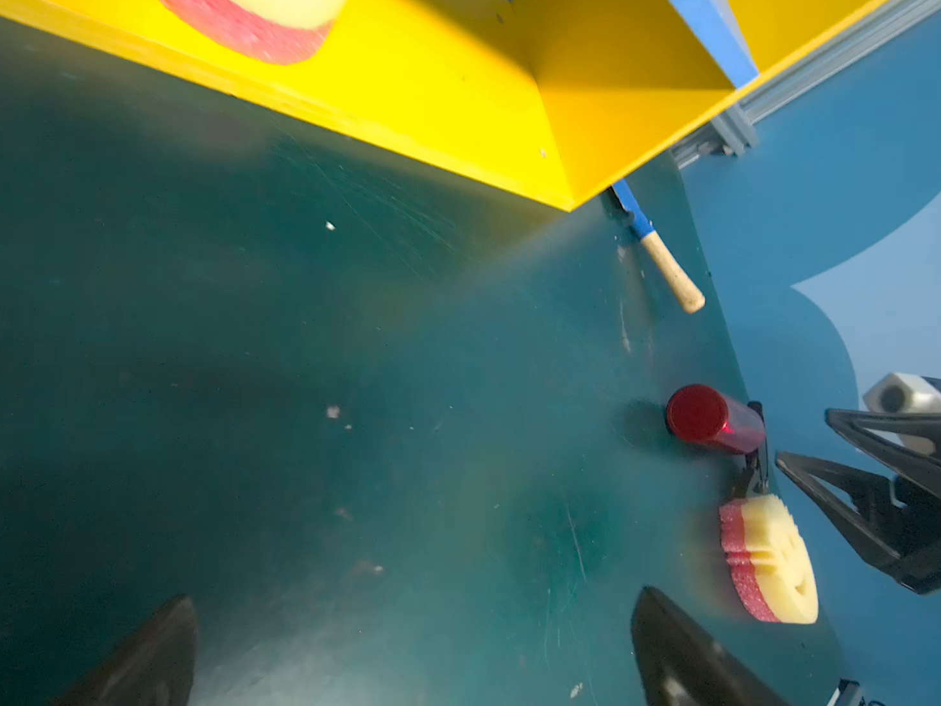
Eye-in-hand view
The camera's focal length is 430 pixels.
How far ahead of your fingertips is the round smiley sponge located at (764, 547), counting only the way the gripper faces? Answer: Still 0.198 metres.
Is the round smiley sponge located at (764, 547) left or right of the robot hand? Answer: It's right for the round smiley sponge located at (764, 547).
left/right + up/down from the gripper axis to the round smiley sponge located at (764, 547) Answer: In gripper coordinates, pointing the fingers straight at the round smiley sponge located at (764, 547) calls for a shift of 0.302 metres right and 0.206 metres down.
